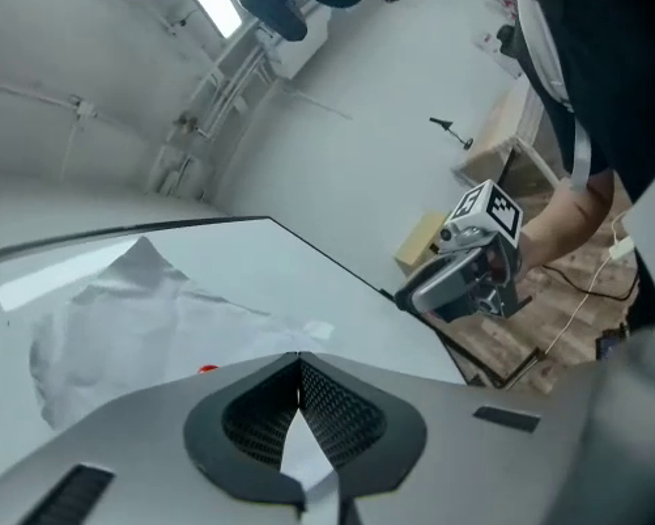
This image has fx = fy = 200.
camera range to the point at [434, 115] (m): 2.0
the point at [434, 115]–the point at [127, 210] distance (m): 3.2
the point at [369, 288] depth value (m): 0.8
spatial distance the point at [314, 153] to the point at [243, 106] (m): 1.1
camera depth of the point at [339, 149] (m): 2.1
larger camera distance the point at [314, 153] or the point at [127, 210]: point at [314, 153]
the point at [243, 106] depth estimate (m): 1.8
